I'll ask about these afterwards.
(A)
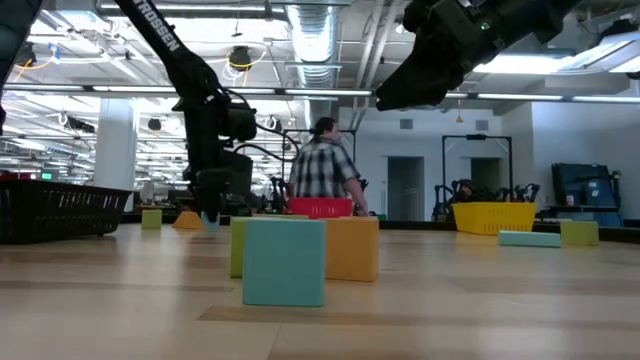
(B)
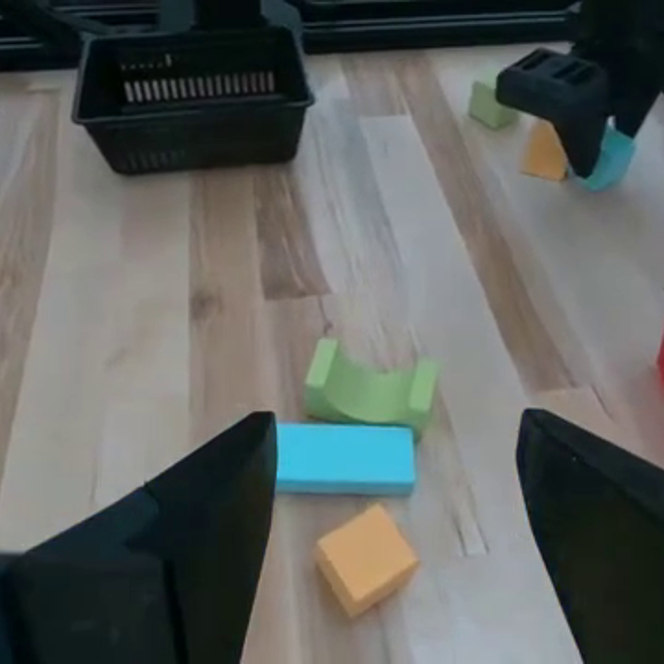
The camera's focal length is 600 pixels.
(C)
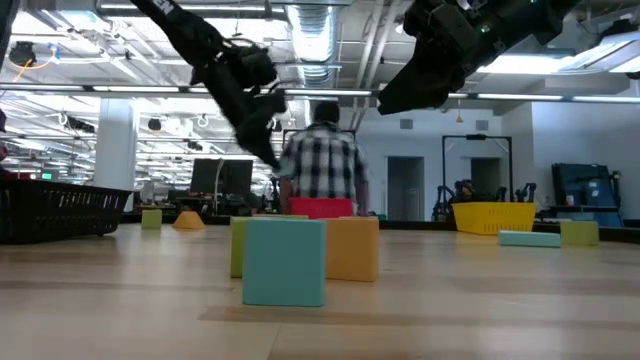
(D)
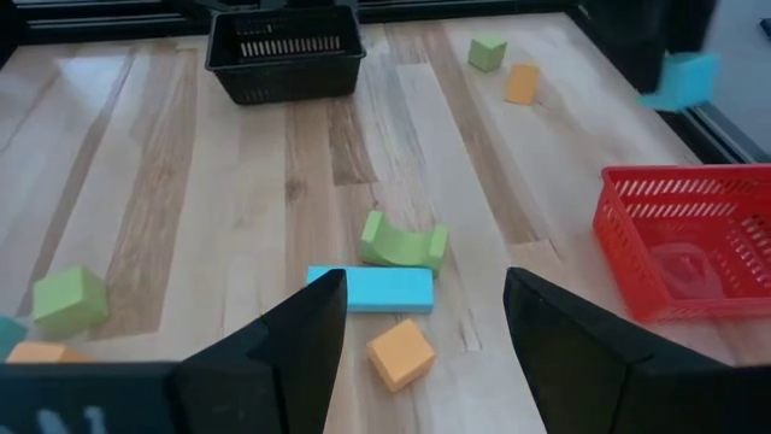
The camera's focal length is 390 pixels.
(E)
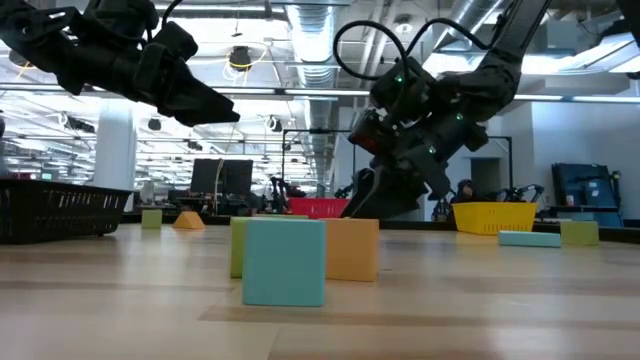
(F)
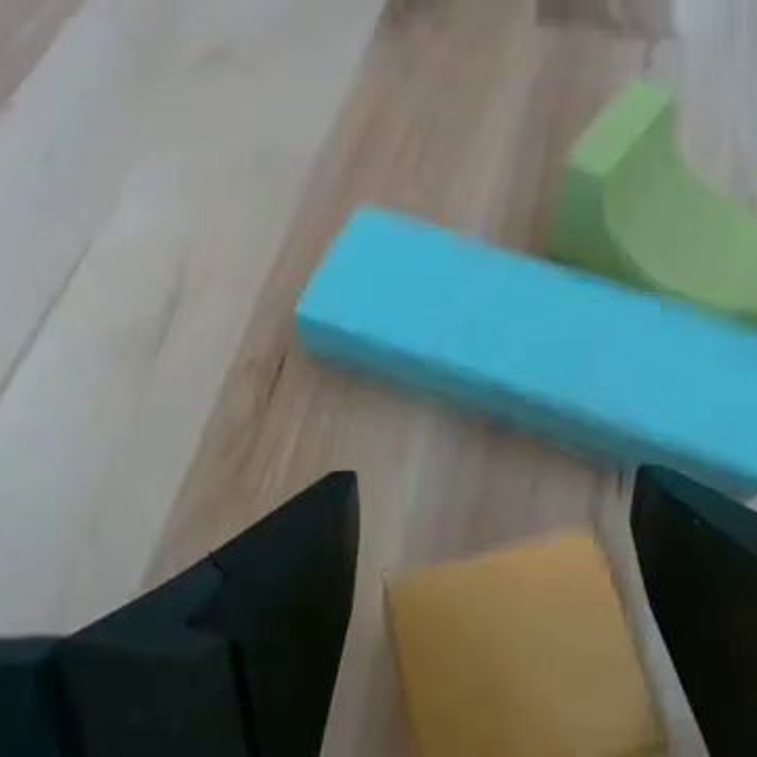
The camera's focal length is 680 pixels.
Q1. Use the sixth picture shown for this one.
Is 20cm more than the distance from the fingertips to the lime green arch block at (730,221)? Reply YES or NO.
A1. YES

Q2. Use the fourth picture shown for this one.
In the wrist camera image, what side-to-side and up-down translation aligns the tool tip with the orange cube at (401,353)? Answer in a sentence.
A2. Correction is 0.5cm to the left and 9.7cm down.

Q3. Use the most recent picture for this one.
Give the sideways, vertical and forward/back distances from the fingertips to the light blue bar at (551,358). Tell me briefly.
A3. 1.0cm to the right, 1.8cm up and 1.7cm forward from the fingertips.

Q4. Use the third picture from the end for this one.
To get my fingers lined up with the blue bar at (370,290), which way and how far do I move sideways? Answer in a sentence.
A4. I'd say 2.5cm to the left.

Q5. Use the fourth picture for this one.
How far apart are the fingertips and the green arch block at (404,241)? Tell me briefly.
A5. About 19.5cm from the green arch block at (404,241).

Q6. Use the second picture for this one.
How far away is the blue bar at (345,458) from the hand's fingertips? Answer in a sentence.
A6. The fingertips are 16.4cm from the blue bar at (345,458).

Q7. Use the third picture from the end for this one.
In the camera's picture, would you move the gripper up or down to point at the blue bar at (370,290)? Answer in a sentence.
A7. Move the hand down.

